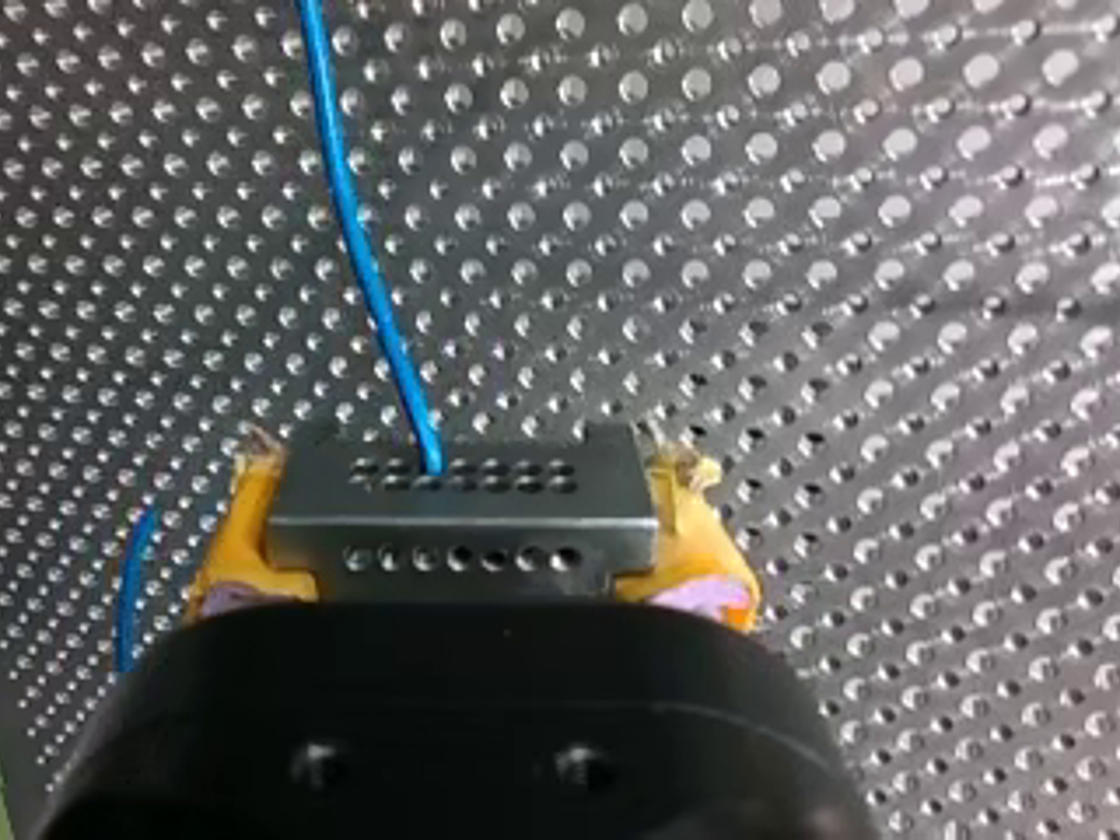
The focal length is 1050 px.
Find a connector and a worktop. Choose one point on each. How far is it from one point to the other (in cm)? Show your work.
Connector: at (456, 491), depth ~ 11.8 cm
Worktop: at (855, 264), depth ~ 33.6 cm
Difference in the image plane ~ 14.0 cm
Depth difference = 33.6 - 11.8 = 21.8 cm
Distance = sqrt(difference in the image plane**2 + depth difference**2) = sqrt(14.0**2 + 21.8**2) = 25.9 cm
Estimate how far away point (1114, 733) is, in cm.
36.7
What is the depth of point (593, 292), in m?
0.369
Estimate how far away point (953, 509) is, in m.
0.353
